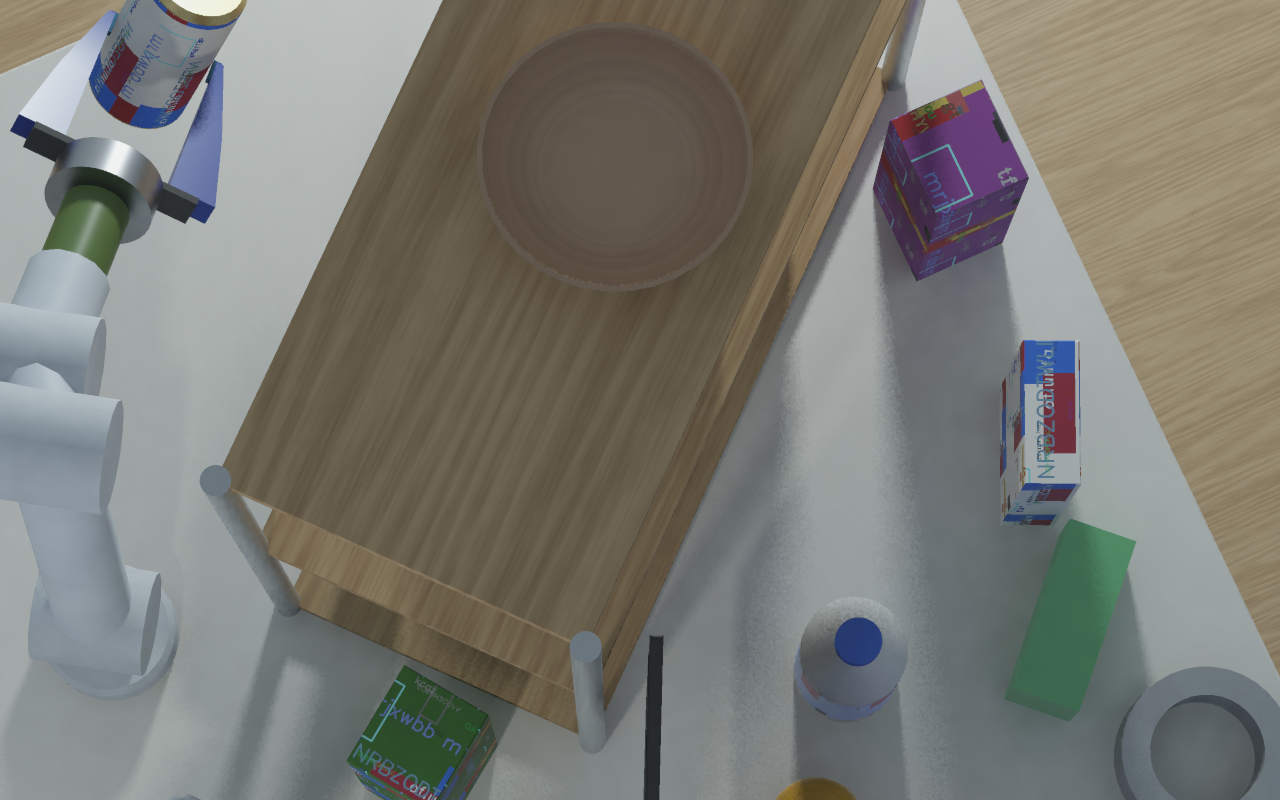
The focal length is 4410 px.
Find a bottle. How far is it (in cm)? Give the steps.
Pixel: (850, 659)
Endpoints: (803, 636), (897, 683)
Size in the image = sqrt((897 - 803)**2 + (683 - 636)**2) = 105 px
Real size ~ 6.7 cm
Distance from the camera = focal length * real size / size in the image = 4410 * 6.7 / 105 = 281.4 cm
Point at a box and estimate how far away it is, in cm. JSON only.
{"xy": [423, 743], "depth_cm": 274.8}
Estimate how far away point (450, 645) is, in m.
2.953
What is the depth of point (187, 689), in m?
2.961
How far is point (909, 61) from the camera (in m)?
2.968
